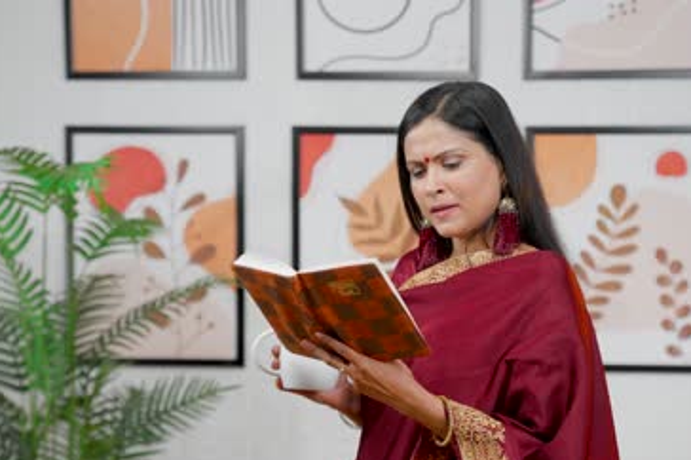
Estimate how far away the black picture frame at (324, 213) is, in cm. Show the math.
Edges: (343, 126), (343, 259)
Real span ≈ 36.0 cm
Span in the image = 259 - 126 = 133 px
Focal length ≈ 970 px
Depth = focal length × real span / span in the image = 970 × 36.0 / 133 = 262.6 cm
